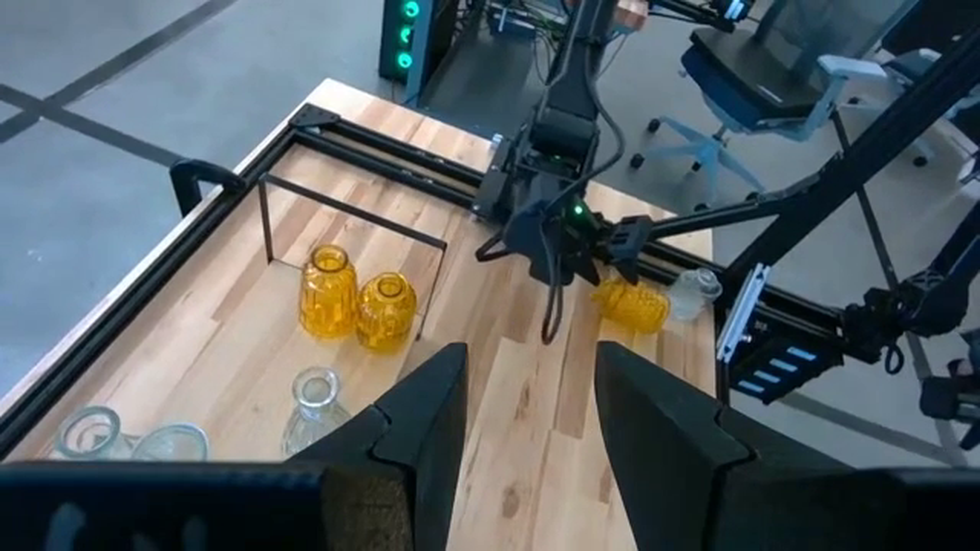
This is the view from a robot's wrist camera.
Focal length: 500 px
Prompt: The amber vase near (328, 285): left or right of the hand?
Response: Should be left.

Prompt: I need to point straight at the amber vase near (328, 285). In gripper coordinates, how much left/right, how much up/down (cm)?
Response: The gripper should go 17.6 centimetres left and 11.9 centimetres down.

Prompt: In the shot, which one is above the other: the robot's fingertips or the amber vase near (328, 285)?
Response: The amber vase near (328, 285) appears above the robot's fingertips in the shot.

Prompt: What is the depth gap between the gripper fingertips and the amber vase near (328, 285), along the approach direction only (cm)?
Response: Roughly 36.5 centimetres.

